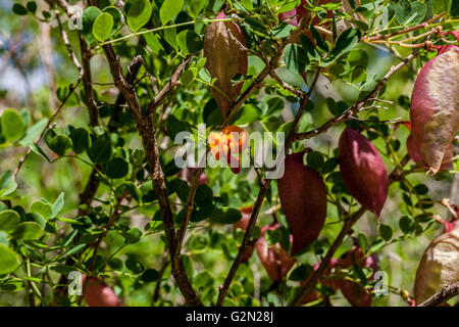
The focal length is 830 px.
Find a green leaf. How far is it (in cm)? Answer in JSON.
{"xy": [344, 45], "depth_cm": 40.9}
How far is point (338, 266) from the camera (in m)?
0.555
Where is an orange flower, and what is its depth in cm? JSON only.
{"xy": [227, 141], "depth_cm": 43.8}
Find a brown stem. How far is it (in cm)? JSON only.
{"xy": [261, 201], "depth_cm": 44.3}
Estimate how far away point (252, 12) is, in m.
0.423
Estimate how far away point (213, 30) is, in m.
0.428
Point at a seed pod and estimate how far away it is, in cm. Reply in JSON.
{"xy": [224, 59], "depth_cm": 42.8}
